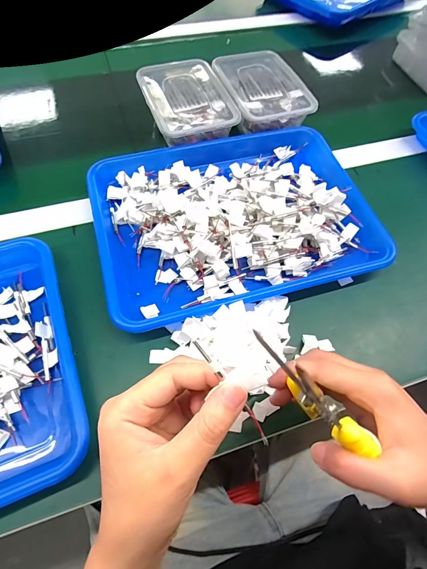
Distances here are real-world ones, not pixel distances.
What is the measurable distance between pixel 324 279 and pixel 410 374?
132mm

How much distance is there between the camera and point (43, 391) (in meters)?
0.30

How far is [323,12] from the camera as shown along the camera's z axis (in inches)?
26.36

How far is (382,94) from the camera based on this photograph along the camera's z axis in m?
0.67

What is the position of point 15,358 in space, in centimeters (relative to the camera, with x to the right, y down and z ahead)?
(-18.5, 7.0, 29.7)

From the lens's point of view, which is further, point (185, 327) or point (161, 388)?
point (185, 327)

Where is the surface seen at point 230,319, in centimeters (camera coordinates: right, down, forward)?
(1.7, 3.6, 32.5)

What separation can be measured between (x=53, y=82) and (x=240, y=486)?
2.657ft

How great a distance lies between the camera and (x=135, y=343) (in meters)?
0.33

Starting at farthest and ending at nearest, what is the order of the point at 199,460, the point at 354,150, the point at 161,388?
the point at 354,150
the point at 161,388
the point at 199,460

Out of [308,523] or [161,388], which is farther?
[308,523]

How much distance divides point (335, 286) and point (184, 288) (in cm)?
18.0

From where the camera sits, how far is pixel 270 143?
0.48 meters

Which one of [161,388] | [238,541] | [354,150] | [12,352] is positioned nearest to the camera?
[161,388]

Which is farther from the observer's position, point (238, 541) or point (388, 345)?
point (238, 541)

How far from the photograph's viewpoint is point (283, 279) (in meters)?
0.36

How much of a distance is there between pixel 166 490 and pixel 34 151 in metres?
0.52

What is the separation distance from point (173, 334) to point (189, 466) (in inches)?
7.02

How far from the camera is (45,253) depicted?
347mm

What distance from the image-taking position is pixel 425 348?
0.35 m

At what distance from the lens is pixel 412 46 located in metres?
0.59

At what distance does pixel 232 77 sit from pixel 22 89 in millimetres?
358

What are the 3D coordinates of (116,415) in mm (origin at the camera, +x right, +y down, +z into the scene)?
(-54, 73, 177)
